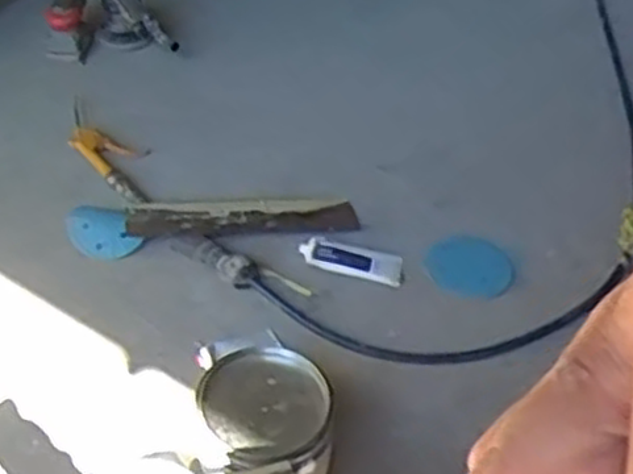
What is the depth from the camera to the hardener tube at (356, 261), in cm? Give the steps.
Edges: (297, 248), (402, 273)
True size across the view ≈ 15.1 cm
Size in pixels = sqrt((402 - 297)^2 + (273 - 248)^2) = 108 px
Focal length ≈ 930 px
Distance = focal length * true size / size in pixels = 930 * 15.1 / 108 = 130.0 cm
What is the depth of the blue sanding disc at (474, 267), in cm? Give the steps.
Edges: (424, 259), (514, 272)
True size across the view ≈ 13.0 cm
Size in pixels = sqrt((514 - 424)^2 + (272 - 259)^2) = 91 px
Distance = focal length * true size / size in pixels = 930 * 13.0 / 91 = 132.9 cm
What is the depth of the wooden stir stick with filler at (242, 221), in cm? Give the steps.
Edges: (125, 221), (356, 214)
True size across the view ≈ 34.0 cm
Size in pixels = sqrt((356 - 125)^2 + (221 - 214)^2) = 231 px
Distance = focal length * true size / size in pixels = 930 * 34.0 / 231 = 136.9 cm
